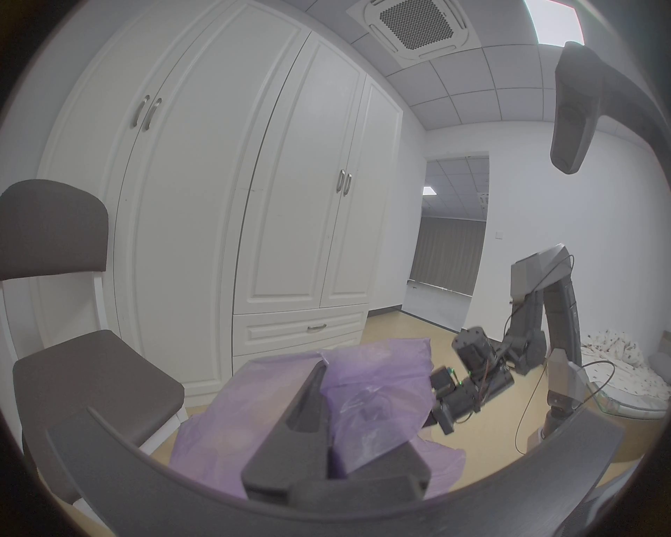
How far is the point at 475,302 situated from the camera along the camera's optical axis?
1.869 metres

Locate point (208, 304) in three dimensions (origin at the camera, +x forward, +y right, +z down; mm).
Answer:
(528, -426, 118)

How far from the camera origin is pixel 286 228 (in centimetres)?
66.6

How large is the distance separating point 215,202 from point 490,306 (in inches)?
103.78

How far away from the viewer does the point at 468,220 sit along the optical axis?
17.233 ft

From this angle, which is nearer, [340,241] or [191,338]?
[191,338]

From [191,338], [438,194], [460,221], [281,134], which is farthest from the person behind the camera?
[460,221]

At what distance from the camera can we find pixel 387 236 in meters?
2.070

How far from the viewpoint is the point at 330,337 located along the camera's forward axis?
3.133ft

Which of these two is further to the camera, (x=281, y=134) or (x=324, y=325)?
(x=324, y=325)

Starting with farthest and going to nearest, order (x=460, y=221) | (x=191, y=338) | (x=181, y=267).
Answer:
(x=460, y=221) > (x=191, y=338) > (x=181, y=267)

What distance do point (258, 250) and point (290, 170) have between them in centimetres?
32.0

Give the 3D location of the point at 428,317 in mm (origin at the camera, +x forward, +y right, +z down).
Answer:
(2532, 1424, 733)

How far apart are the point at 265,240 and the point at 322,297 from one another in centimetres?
38.7

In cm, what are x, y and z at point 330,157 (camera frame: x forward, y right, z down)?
(71.4, -2.1, -48.6)

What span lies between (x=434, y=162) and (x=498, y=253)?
2523 millimetres

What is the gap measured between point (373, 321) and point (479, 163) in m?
3.509

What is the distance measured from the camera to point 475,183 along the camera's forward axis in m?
3.261

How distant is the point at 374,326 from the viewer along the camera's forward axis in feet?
6.245

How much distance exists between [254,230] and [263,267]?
0.453 feet

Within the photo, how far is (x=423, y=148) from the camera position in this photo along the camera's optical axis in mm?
2296

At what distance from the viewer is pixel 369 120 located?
31.42 inches

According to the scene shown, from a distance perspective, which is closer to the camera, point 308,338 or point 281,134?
point 281,134
